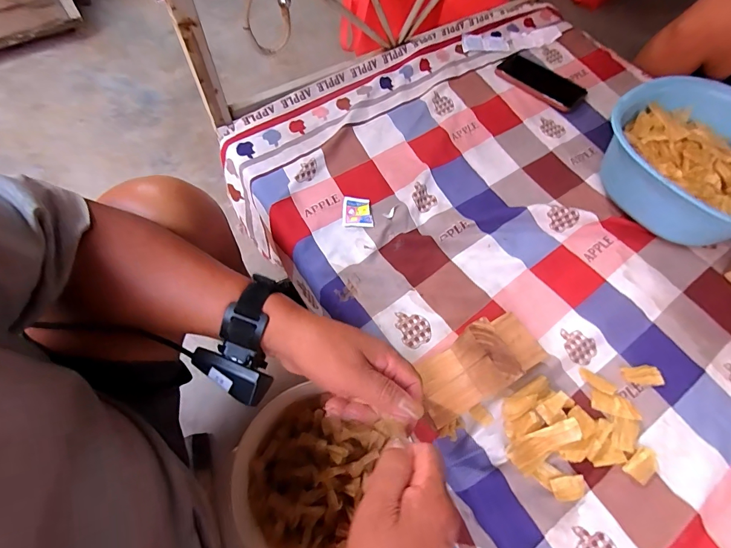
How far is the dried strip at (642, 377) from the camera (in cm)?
45.9
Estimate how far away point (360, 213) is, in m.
0.551
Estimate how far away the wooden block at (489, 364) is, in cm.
41.3
